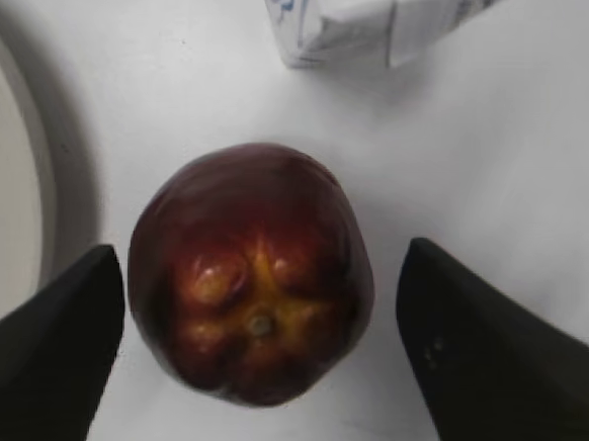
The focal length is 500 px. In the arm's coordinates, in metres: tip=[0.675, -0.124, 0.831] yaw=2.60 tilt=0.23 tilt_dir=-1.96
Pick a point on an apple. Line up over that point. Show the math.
Apple: pixel (249, 269)
Spot straight below the gripper: (262, 284)
Error right in the picture ≈ -0.003 m
Error up in the picture ≈ 0.015 m
Picture right, in the arm's axes = (cos(yaw), sin(yaw)) = (cos(2.60), sin(2.60)) = (-0.857, 0.516)
Picture up, in the arm's axes = (-sin(yaw), cos(yaw)) = (-0.516, -0.857)
Move = error right × picture right + error up × picture up = -0.003 × (-0.857, 0.516) + 0.015 × (-0.516, -0.857) = (-0.005, -0.014) m
Goal = tip + move = (0.675, -0.124) + (-0.005, -0.014) = (0.670, -0.138) m
Length of the move = √((-0.005)² + (-0.014)²) = 0.015 m
Lined up before the move (within 0.02 m)? 0.015 < 0.02, so yes
